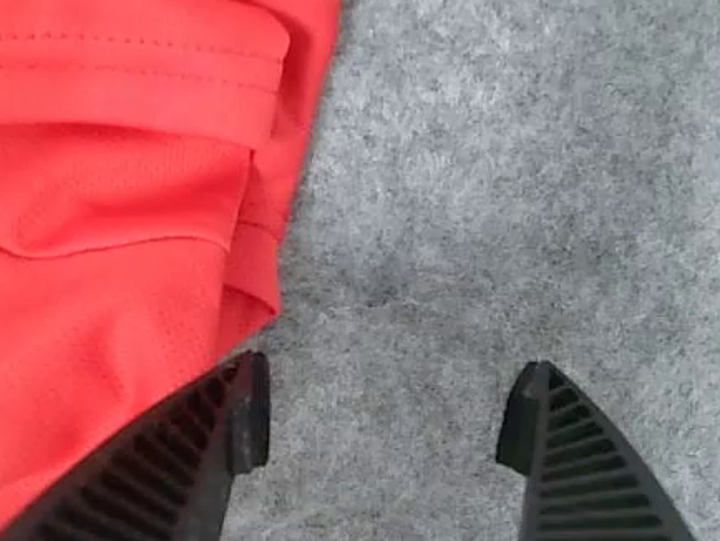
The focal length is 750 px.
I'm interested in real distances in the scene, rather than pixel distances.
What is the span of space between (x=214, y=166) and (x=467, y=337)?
79 mm

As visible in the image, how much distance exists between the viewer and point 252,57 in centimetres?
15.1

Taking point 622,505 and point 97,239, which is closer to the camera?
point 622,505

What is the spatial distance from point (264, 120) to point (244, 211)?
0.020m

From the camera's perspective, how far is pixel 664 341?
0.684 ft

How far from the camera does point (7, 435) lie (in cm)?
13.8

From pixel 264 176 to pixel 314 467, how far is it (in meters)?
0.075

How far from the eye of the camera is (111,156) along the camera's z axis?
14.6 cm

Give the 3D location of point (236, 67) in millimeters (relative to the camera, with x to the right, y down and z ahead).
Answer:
(-25, -41, 150)

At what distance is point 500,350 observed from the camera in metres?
0.195

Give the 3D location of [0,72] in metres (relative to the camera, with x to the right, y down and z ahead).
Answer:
(-0.065, -0.036, 0.132)

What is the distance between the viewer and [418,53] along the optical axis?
173 millimetres

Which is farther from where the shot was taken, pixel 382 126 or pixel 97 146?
pixel 382 126

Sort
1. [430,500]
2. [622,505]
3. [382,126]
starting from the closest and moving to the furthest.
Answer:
1. [622,505]
2. [382,126]
3. [430,500]

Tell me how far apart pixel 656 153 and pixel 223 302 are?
11.8 cm

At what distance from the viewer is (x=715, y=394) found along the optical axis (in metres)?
0.217

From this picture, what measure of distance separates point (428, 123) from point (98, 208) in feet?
0.257

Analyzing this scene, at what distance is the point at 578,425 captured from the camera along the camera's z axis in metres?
0.113

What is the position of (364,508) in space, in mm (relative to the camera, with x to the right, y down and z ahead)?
(1, 61, 194)

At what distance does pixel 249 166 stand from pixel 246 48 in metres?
0.024

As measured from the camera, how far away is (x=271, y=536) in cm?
18.8

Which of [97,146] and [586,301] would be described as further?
[586,301]

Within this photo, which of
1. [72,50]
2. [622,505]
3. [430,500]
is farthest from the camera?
[430,500]
